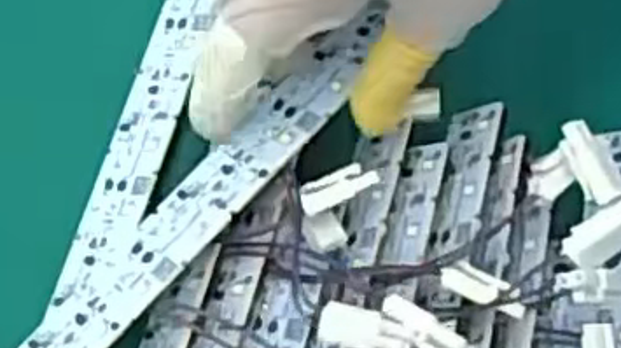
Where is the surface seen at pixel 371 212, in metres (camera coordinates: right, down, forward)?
(0.020, 0.012, 0.350)

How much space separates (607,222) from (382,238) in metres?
0.074

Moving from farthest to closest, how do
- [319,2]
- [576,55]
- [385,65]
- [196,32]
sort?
[576,55]
[196,32]
[385,65]
[319,2]

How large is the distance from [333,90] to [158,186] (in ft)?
0.212

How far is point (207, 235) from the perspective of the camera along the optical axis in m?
0.325

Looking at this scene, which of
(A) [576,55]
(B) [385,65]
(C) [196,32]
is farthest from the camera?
(A) [576,55]

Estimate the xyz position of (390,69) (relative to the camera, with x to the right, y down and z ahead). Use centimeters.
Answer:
(2.4, -3.2, 32.9)

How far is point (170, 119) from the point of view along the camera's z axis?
35.9 centimetres

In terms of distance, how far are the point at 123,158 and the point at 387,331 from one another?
0.111 metres

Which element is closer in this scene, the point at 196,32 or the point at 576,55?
the point at 196,32

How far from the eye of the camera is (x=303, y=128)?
337mm

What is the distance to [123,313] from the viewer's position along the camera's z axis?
31.6cm

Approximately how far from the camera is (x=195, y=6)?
378mm

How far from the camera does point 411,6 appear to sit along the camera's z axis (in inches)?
12.18

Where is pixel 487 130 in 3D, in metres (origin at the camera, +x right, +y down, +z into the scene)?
(0.057, -0.014, 0.358)

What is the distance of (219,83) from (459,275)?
3.62 inches

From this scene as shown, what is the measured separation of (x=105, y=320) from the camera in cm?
31.6

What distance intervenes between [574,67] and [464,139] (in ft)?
0.295

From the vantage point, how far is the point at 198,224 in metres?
0.327

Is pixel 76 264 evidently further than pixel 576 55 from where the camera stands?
No

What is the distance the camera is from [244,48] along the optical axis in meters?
0.307

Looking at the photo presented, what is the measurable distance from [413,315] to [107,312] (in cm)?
9.0
